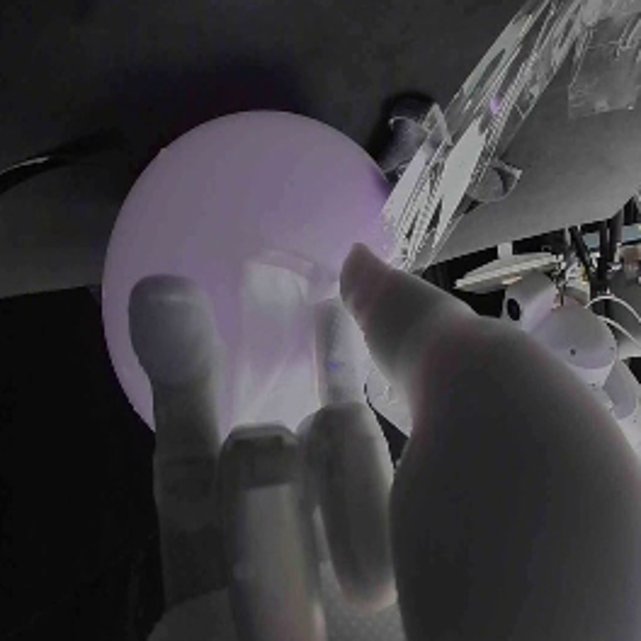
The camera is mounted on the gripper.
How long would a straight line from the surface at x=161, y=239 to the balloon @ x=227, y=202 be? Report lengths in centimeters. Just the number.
3.1

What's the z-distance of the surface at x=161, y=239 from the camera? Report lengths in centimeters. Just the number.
13.5

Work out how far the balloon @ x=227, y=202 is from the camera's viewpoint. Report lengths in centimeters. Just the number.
13.3

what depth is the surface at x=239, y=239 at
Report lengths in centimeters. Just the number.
13.1

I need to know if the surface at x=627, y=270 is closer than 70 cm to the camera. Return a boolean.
false

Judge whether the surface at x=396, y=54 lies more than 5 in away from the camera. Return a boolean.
true

